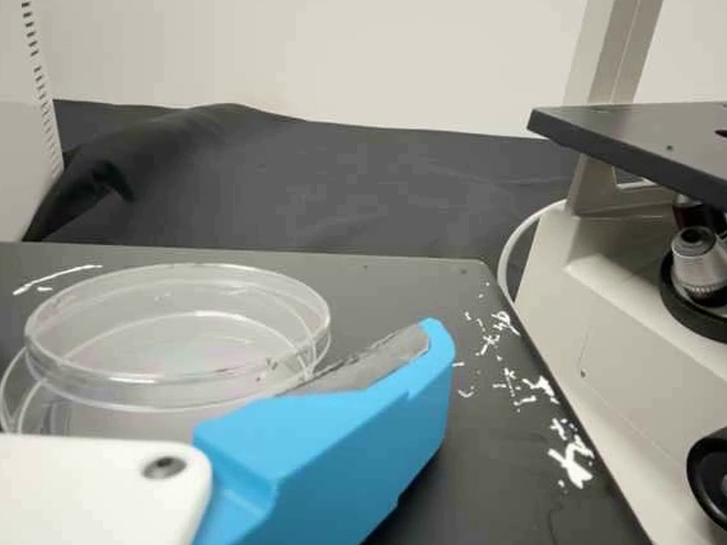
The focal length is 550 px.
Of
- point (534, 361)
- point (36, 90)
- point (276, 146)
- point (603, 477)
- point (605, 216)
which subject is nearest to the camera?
point (603, 477)

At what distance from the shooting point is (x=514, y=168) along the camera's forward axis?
77.2 centimetres

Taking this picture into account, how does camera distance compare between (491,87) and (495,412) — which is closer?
(495,412)

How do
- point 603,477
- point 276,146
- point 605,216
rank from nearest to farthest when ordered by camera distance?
point 603,477 < point 605,216 < point 276,146

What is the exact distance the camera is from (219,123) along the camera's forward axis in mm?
820

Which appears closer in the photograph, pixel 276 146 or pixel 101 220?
pixel 101 220

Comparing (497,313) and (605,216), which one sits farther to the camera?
(605,216)

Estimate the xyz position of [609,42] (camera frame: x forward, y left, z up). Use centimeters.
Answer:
(33.3, -14.8, 13.8)

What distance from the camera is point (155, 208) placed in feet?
1.91

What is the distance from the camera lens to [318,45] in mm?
912

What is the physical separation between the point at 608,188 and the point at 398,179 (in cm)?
40.2

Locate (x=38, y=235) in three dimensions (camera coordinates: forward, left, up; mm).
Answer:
(491, 284, 32)

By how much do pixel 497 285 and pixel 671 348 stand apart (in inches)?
3.81

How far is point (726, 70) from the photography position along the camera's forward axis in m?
0.81

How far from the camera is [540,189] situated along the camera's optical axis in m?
0.70

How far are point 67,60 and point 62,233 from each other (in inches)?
24.35

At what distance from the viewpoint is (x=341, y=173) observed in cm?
71.6

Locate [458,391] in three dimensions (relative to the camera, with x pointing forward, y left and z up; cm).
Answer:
(18.2, -3.1, -3.9)

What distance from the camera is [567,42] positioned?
878mm

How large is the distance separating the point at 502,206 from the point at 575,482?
515 millimetres

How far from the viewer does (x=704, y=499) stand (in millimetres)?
230

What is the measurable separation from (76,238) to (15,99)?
0.411 ft

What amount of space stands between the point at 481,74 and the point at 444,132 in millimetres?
110
